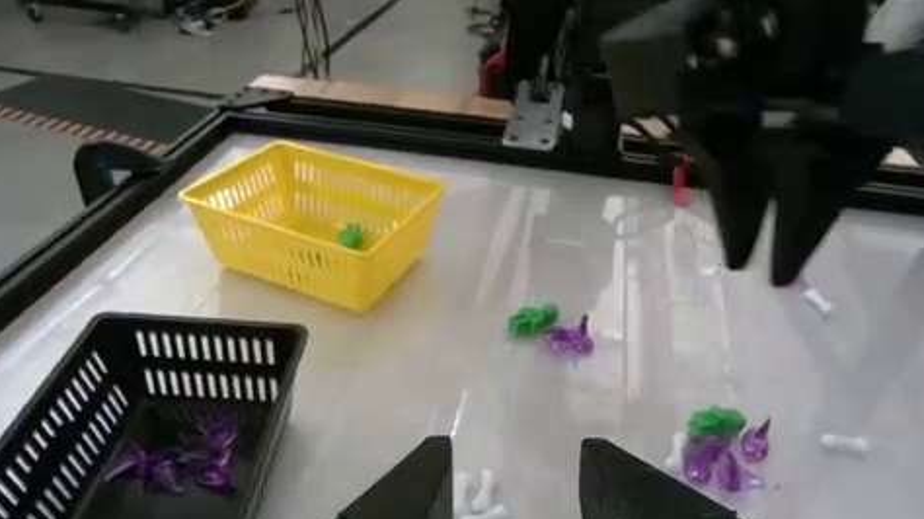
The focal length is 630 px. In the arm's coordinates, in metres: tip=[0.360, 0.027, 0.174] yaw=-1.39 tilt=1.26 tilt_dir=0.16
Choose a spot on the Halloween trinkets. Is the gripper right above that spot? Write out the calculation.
Halloween trinkets: at (714, 445)
Spot straight below the gripper: below the picture
Error right in the picture ≈ 0.136 m
Error up in the picture ≈ 0.167 m
Picture right, in the arm's axes = (cos(yaw), sin(yaw)) = (cos(-1.39), sin(-1.39)) = (0.180, -0.984)
Picture up, in the arm's axes = (-sin(yaw), cos(yaw)) = (0.984, 0.180)
Move = error right × picture right + error up × picture up = 0.136 × (0.180, -0.984) + 0.167 × (0.984, 0.180) = (0.189, -0.104) m
Target = tip + move = (0.360, 0.027) + (0.189, -0.104) = (0.549, -0.077) m
Length of the move = √(0.189² + (-0.104)²) = 0.216 m
Lined up (within 0.02 m)? 0.216 ≥ 0.02, so no
